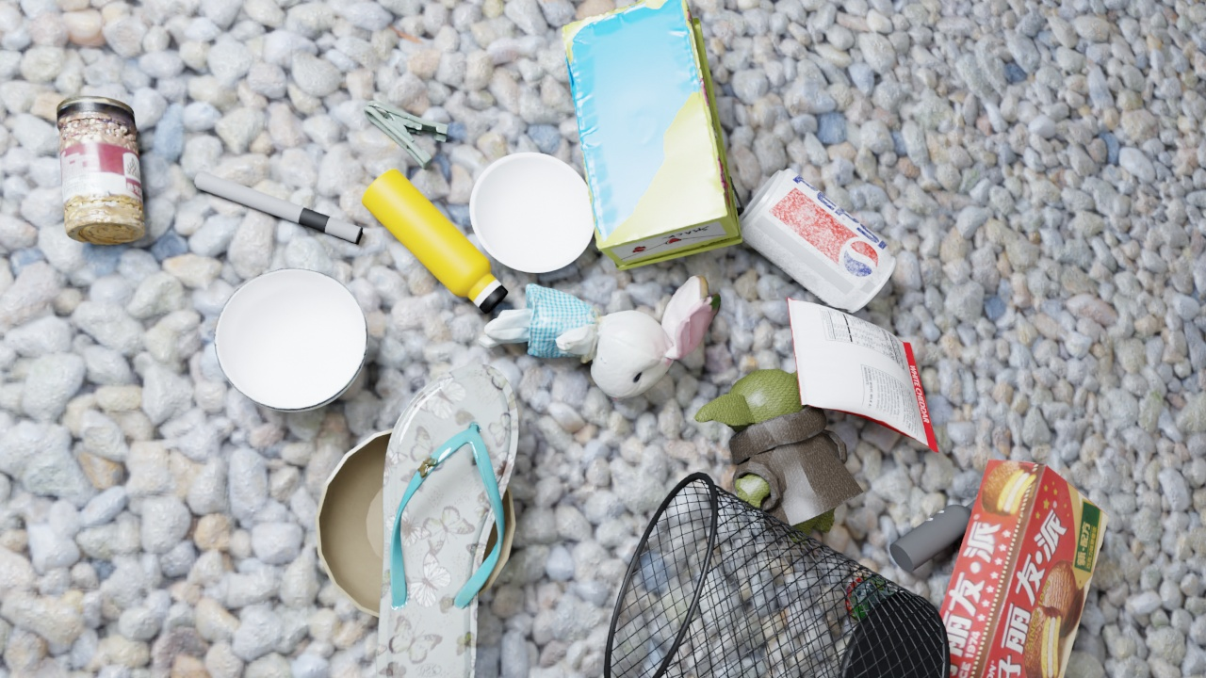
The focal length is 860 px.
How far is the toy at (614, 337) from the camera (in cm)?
74.0
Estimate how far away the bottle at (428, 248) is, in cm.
74.7
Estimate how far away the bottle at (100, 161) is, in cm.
69.1
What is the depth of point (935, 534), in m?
0.792
